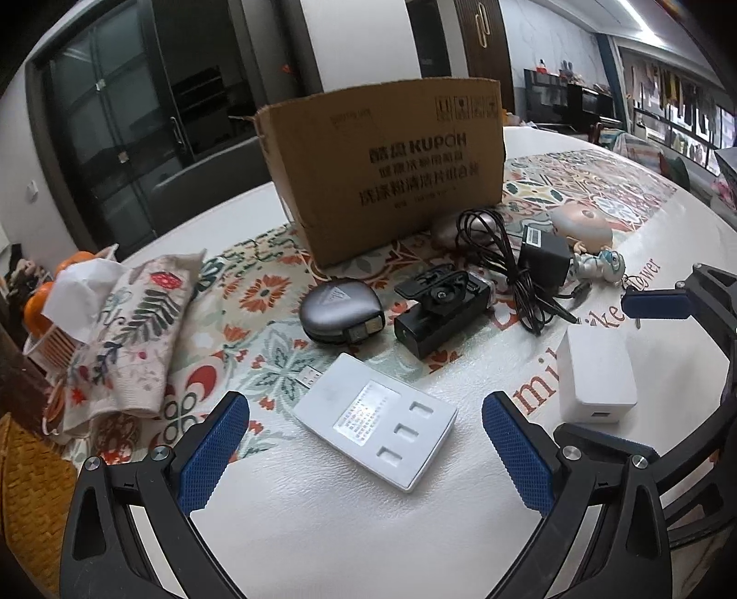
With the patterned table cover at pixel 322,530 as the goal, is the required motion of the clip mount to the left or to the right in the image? Left.
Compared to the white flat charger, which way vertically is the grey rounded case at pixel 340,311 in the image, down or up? Up.
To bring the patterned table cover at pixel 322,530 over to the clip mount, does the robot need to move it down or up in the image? Up.
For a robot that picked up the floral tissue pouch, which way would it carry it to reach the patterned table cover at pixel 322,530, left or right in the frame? Right.
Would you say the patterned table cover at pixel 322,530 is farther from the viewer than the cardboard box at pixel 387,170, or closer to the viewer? Closer.
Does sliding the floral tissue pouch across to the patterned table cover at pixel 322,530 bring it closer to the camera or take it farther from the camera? Closer.
